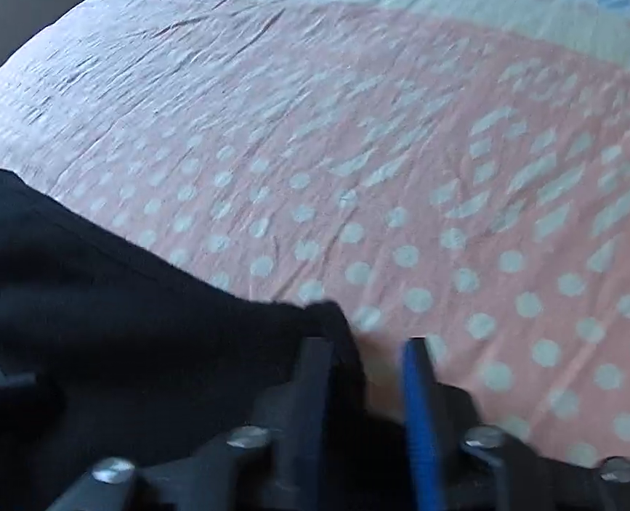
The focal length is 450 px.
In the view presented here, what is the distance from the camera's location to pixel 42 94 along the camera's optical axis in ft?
1.13

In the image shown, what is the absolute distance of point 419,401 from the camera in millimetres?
92

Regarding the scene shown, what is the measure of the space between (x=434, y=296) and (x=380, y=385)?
3.9cm

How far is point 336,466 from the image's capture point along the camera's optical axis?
114 mm

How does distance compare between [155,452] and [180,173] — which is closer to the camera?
[155,452]

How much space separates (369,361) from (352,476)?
46mm

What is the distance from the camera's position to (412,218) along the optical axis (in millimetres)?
180

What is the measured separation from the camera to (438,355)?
0.481 ft

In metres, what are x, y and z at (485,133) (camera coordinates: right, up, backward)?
(0.081, 0.059, -0.197)

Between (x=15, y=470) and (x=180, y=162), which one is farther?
(x=180, y=162)

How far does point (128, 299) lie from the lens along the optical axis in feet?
0.53

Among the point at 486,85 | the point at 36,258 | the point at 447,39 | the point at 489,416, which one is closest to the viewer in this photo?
the point at 489,416

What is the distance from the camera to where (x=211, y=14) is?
1.116 feet

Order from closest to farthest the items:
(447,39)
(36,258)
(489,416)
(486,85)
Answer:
(489,416) → (36,258) → (486,85) → (447,39)

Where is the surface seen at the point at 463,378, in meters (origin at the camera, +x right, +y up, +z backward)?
(0.049, -0.042, -0.140)

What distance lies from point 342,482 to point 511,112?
185 millimetres

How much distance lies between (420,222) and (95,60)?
1.135ft

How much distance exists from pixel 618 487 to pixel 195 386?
0.12 meters

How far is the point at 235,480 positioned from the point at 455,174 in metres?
0.16

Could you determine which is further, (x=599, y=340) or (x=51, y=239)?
(x=51, y=239)

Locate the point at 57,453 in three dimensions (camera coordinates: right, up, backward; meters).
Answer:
(-0.101, -0.076, -0.139)

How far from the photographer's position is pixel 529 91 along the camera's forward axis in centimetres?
20.7

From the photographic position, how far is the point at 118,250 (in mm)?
178
